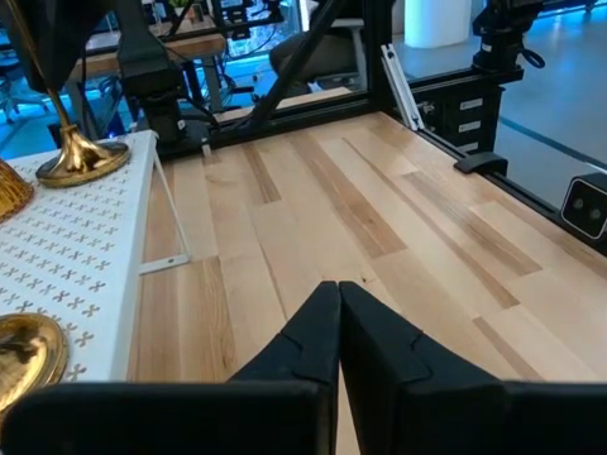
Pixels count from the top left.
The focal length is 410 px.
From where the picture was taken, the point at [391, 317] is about 0.08 m away.
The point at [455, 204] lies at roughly 0.48 m from the camera.
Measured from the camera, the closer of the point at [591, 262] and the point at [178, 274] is the point at [591, 262].
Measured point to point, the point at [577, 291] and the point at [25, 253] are 0.40 m apart.
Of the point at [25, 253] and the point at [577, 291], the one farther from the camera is the point at [577, 291].
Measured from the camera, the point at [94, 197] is 0.28 m away.
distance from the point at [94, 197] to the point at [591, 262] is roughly 0.41 m
